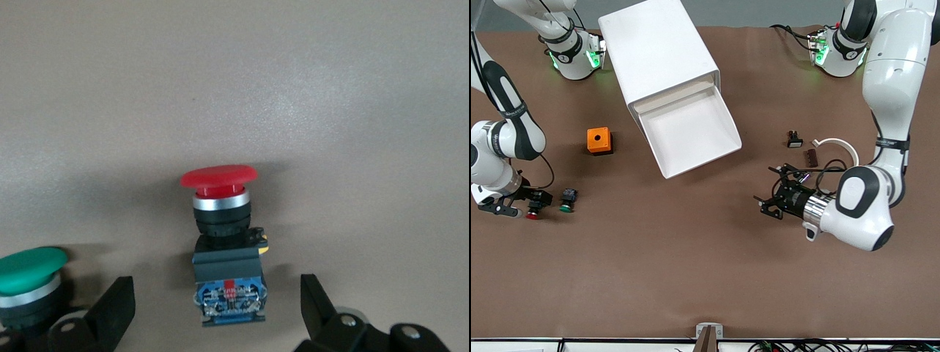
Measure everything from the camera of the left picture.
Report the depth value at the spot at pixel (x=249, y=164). About 161 mm.
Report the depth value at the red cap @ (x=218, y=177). About 145 mm.
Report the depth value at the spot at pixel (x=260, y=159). About 161 mm.
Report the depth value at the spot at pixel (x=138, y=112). About 158 mm.
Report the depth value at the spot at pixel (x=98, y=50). About 154 mm.
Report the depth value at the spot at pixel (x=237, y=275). About 142 mm.
